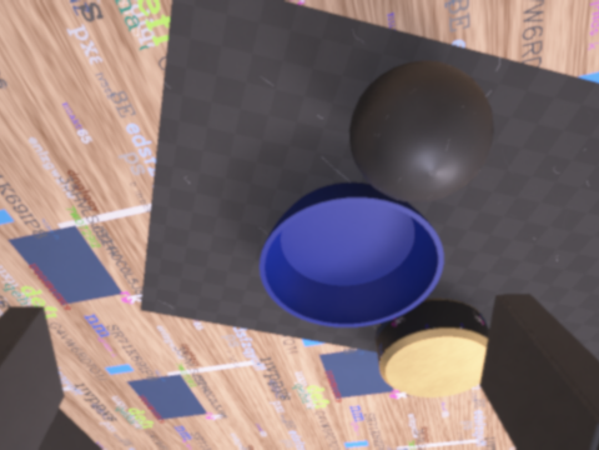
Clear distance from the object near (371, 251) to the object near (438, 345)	2cm
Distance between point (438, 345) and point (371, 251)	8cm
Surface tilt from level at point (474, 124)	48°
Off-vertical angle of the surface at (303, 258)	90°
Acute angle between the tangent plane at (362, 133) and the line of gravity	23°
